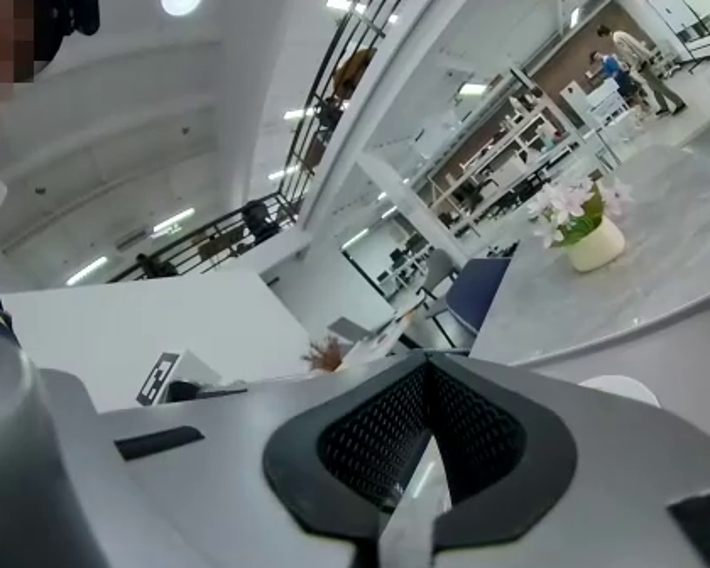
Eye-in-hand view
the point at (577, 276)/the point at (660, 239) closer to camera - The point at (660, 239)
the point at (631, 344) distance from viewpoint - 19.9 cm
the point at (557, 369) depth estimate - 29.3 cm
